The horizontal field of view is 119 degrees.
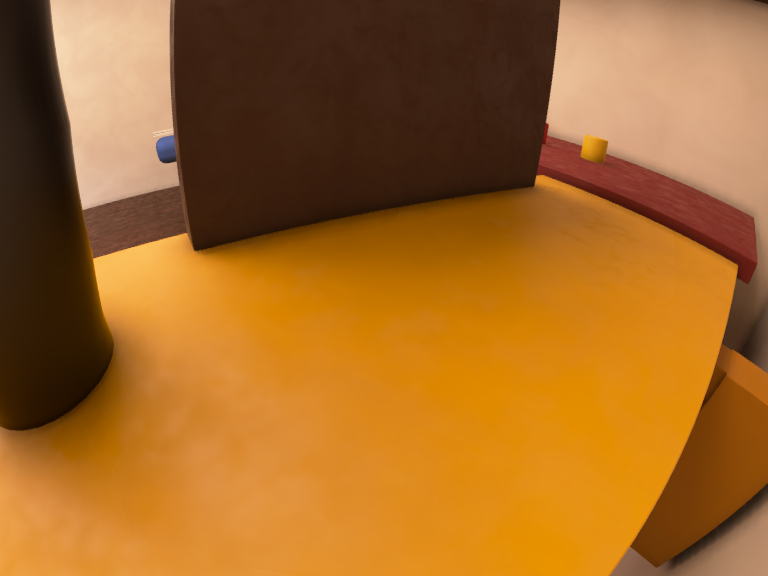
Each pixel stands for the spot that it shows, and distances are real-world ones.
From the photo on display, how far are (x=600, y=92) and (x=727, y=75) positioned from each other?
47.3 centimetres

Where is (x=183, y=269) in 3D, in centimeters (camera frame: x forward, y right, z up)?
(28.3, -17.0, 1.6)

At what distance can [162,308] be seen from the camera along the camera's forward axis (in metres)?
0.235

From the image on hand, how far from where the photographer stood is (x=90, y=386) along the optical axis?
0.528ft

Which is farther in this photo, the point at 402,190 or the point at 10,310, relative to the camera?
the point at 402,190

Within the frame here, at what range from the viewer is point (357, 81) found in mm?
322

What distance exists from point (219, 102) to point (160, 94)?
3.717m

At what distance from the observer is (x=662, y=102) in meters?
0.847

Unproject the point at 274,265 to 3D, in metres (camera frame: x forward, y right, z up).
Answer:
(0.296, -0.090, 0.019)

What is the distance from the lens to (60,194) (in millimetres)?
126

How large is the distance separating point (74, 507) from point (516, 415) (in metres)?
0.222

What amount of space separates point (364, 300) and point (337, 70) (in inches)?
8.61

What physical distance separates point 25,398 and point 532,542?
0.251m

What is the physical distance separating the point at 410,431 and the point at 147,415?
0.135 m

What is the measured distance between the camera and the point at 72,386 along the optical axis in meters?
0.148

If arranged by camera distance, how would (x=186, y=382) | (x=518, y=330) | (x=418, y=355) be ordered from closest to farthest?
1. (x=186, y=382)
2. (x=418, y=355)
3. (x=518, y=330)

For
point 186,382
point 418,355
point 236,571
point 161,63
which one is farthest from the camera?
point 161,63

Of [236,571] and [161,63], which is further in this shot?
[161,63]

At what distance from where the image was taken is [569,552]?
0.365 feet

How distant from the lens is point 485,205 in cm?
46.5

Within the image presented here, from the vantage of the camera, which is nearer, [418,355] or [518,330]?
[418,355]

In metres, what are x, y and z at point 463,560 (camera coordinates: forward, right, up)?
(0.113, 0.030, -0.104)

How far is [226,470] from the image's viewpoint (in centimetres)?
14.0
